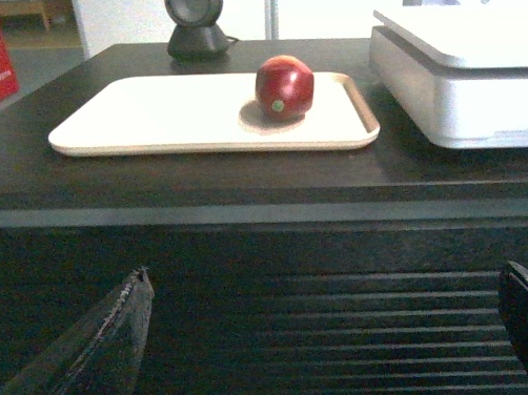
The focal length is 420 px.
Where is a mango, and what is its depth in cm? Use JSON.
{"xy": [284, 88], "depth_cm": 39.9}
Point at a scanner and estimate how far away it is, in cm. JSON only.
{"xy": [196, 11], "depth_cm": 67.9}
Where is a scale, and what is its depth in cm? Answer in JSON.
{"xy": [495, 90], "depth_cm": 30.8}
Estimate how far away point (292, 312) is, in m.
0.370
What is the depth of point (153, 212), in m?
0.336
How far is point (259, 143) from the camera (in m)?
0.371
